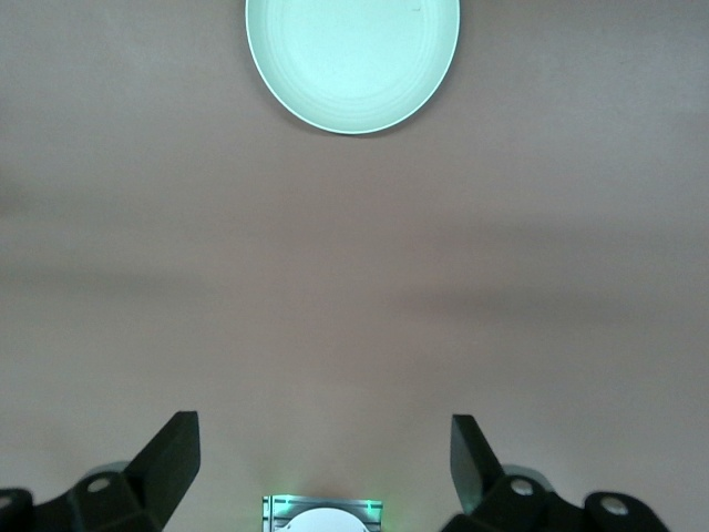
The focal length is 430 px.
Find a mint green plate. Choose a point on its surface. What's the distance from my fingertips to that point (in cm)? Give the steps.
Where the fingertips would meet: pixel (329, 423), depth ≈ 16.4 cm
Mint green plate: pixel (352, 65), depth ≈ 48.1 cm
Ahead = object depth - fingertip depth = 48.1 - 16.4 = 31.7 cm
Right of the fingertips ≈ 0.6 cm
Down from the fingertips ≈ -28.7 cm
Total distance = √(ahead² + right² + down²) = √(31.7² + 0.6² + (-28.7)²) = 42.8 cm
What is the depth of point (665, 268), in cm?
56.4
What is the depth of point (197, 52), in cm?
47.8
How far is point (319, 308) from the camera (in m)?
0.578
